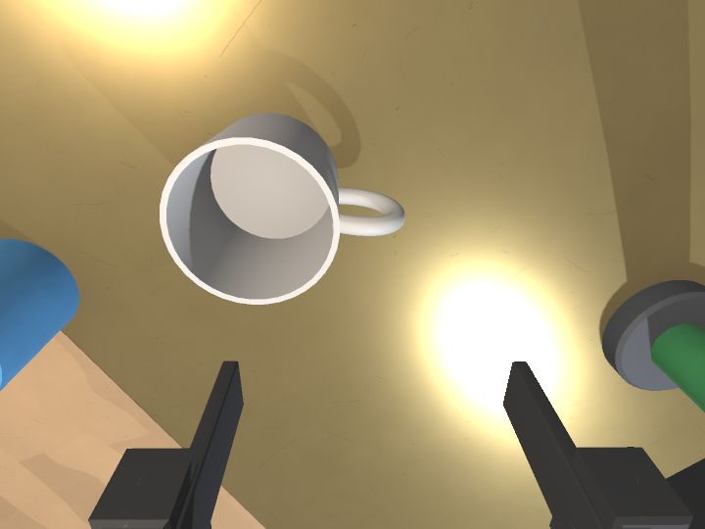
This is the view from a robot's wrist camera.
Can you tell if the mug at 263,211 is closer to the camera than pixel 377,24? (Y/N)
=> N.
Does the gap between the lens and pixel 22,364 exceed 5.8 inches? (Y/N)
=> Y.
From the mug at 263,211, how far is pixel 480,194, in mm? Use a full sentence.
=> The distance from the mug at 263,211 to pixel 480,194 is 142 millimeters.
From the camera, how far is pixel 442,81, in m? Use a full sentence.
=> In this image, the depth of pixel 442,81 is roughly 0.253 meters.
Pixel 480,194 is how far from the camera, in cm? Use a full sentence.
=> The distance between the lens and pixel 480,194 is 28.5 centimeters.
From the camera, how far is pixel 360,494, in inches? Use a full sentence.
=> The camera is separated from pixel 360,494 by 16.1 inches.
